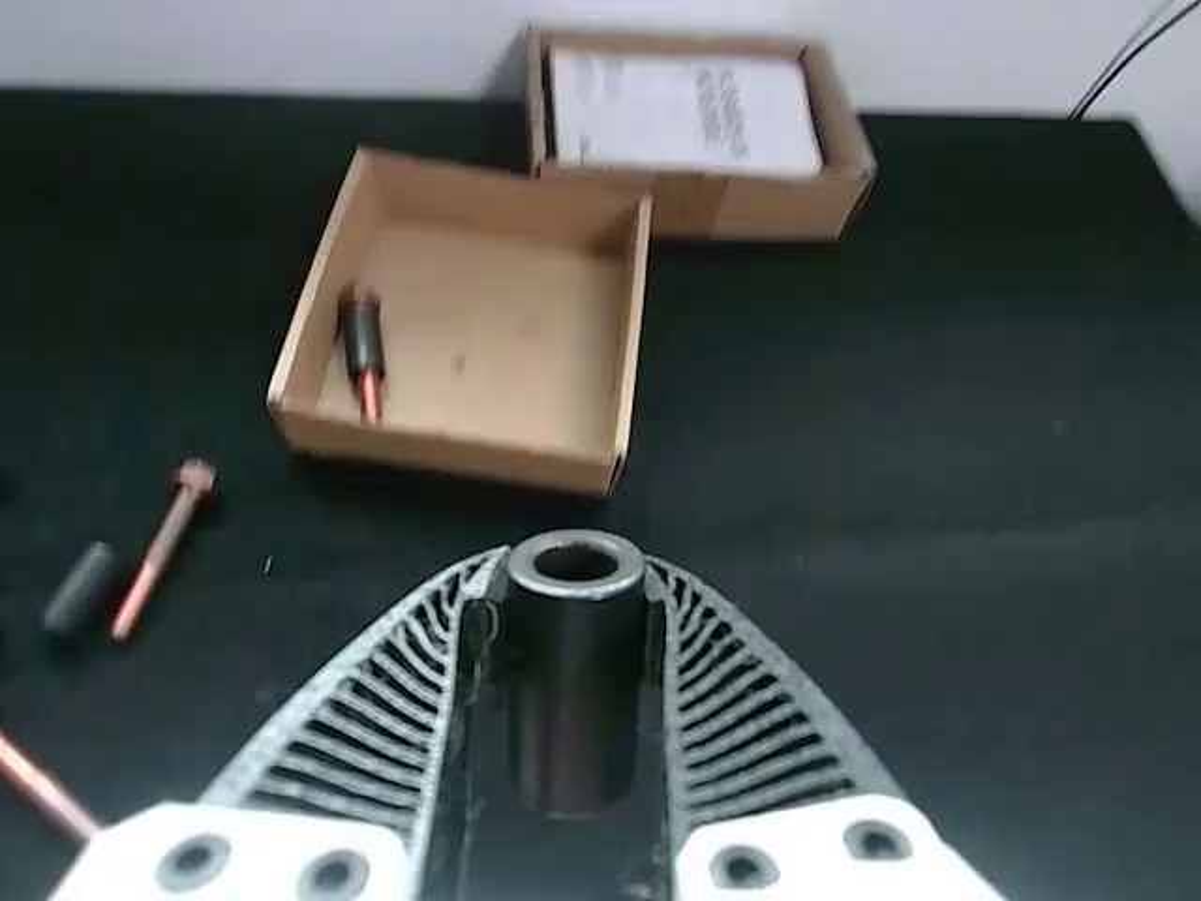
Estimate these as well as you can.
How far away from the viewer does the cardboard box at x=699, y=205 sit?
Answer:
19.2 in
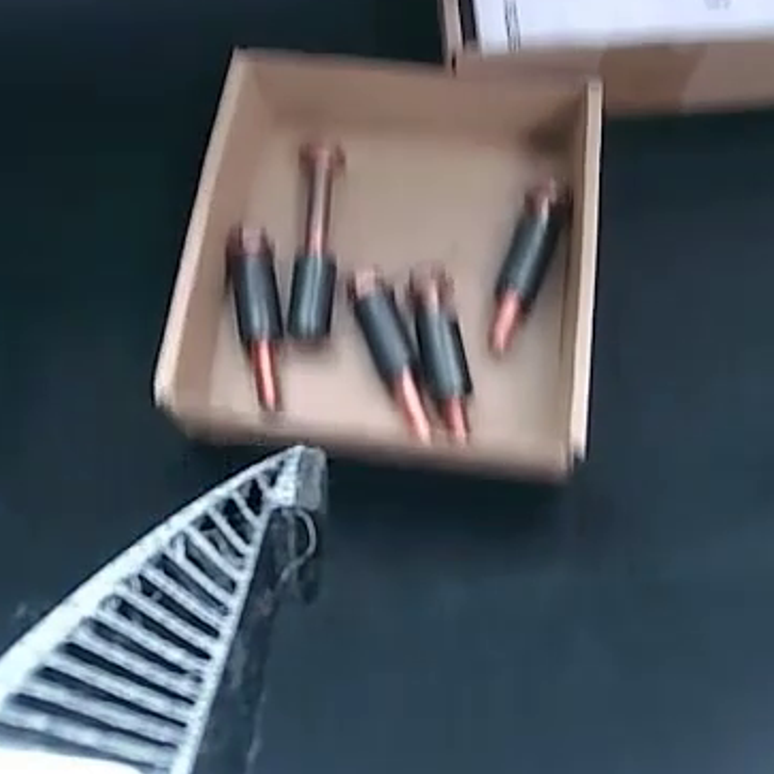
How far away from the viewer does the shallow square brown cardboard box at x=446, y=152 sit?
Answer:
17.4 in
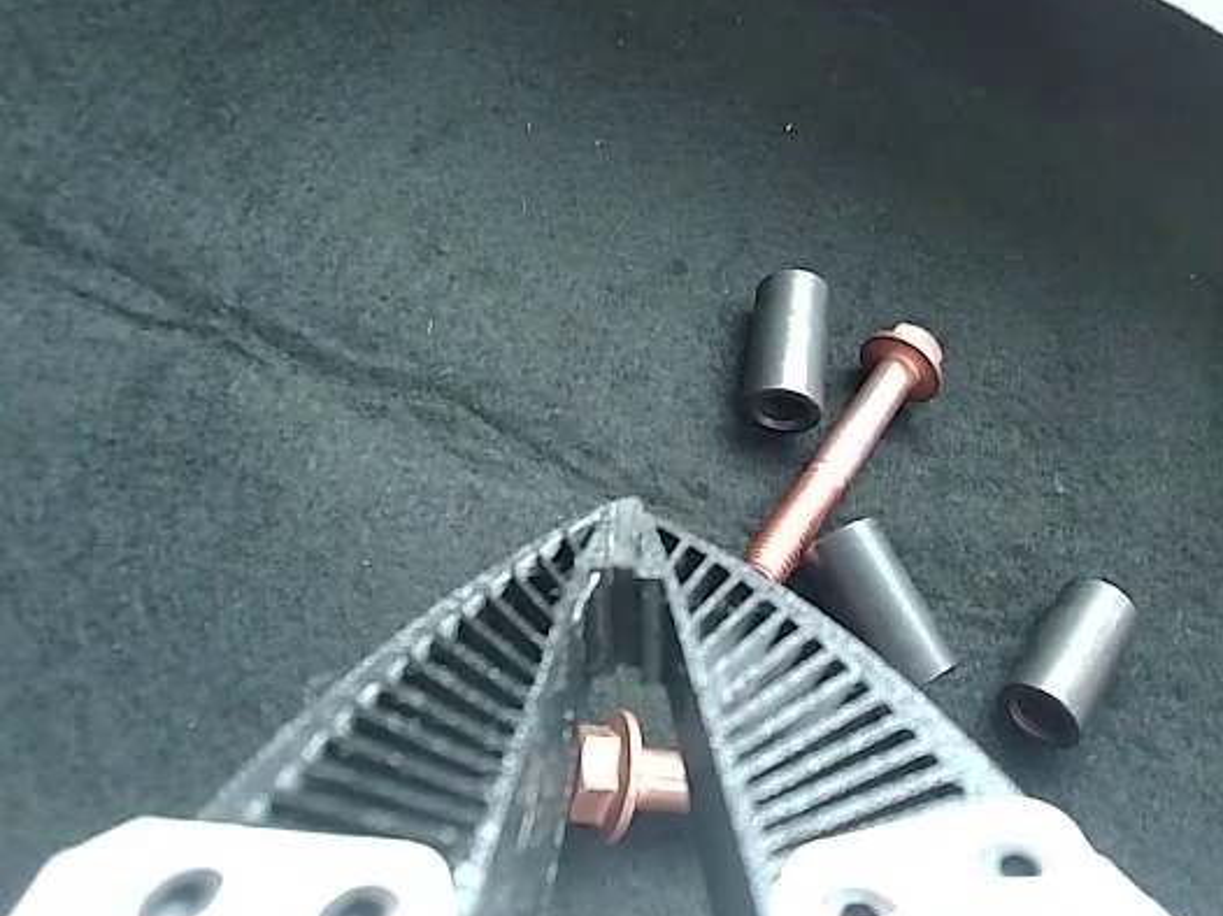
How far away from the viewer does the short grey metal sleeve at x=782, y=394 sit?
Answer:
8.6 in
